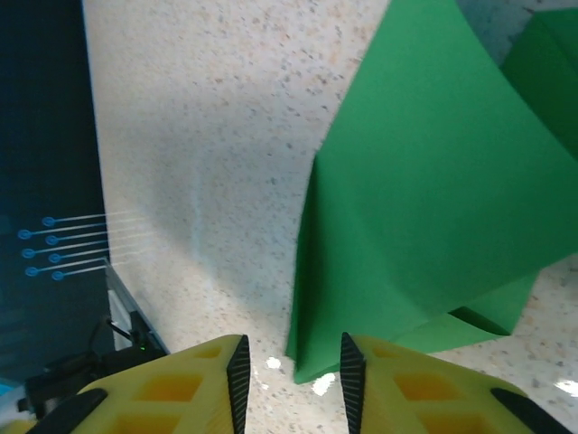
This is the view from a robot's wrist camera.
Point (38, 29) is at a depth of 22.5 in.
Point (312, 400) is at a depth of 8.4 in.
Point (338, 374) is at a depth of 7.5 in.
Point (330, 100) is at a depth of 6.5 in.
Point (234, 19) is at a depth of 8.7 in.
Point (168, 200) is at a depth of 14.4 in.
